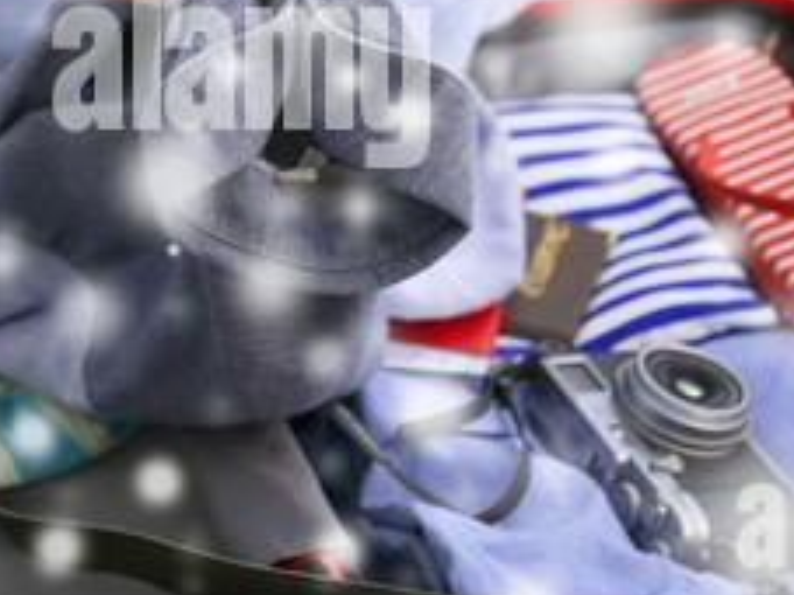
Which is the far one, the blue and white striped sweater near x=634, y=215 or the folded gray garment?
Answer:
the blue and white striped sweater
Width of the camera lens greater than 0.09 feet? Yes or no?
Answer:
yes
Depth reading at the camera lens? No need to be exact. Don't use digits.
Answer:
four feet
